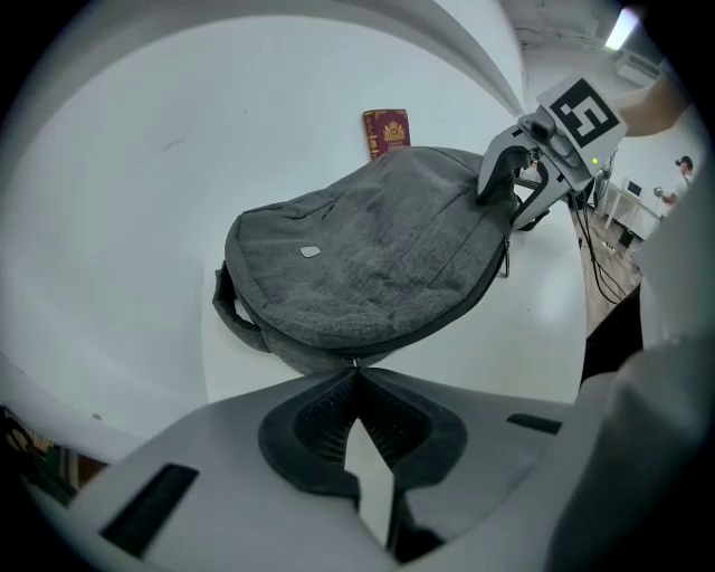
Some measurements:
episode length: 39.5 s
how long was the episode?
The episode was 39.5 s long.
Looking at this photo, what's the depth of the spot at (378, 390)? In centimetres, please.
About 8.3 cm
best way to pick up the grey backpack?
grip it by the handle loop
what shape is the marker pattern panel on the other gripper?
It's a square.
the spot at (442, 150) or the red booklet seen at (385, 132) nearer to camera
The spot at (442, 150)
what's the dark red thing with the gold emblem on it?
a passport
Is the spot at (205, 350) in front of the spot at (476, 181), as seen from the camera? Answer yes or no.
Yes
